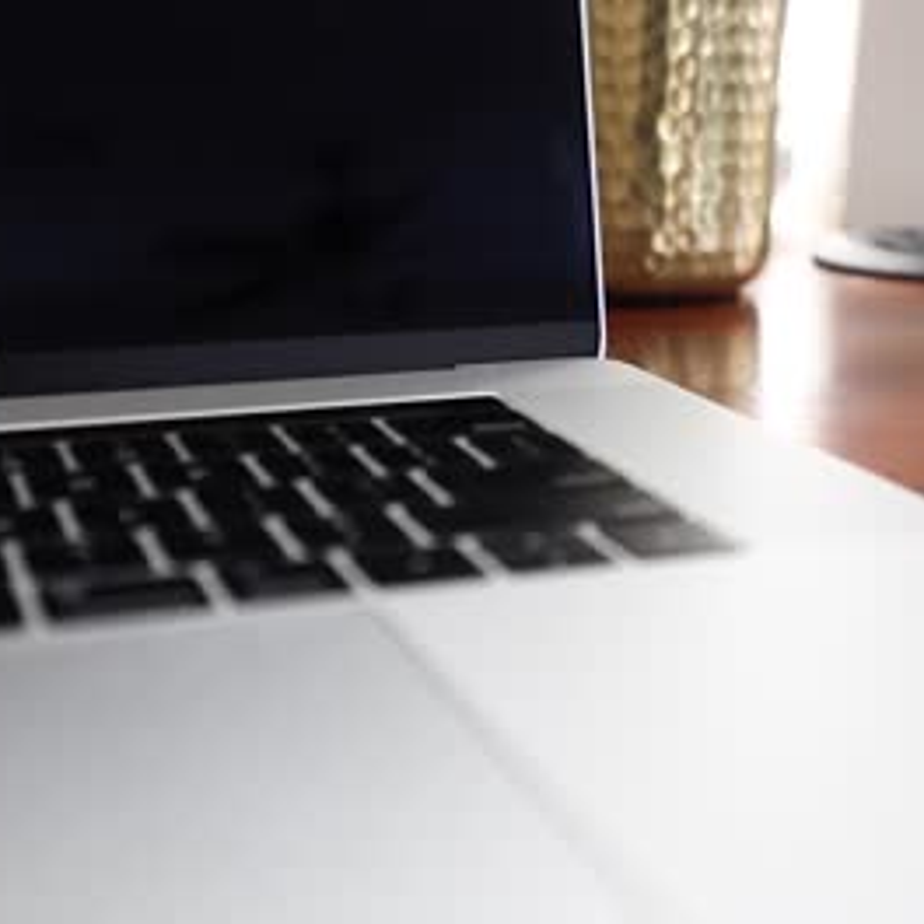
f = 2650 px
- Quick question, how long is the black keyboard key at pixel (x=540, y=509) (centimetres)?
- about 4.4 centimeters
